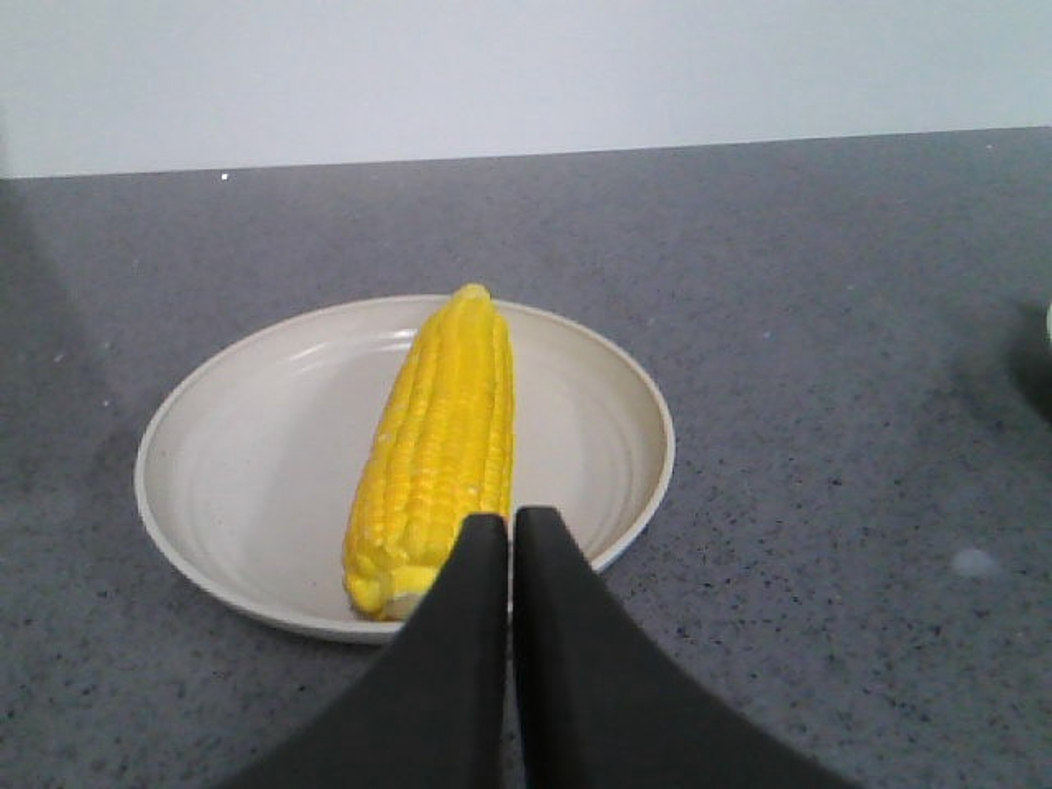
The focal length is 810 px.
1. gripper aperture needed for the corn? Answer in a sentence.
The corn measures 0.049 metres across.
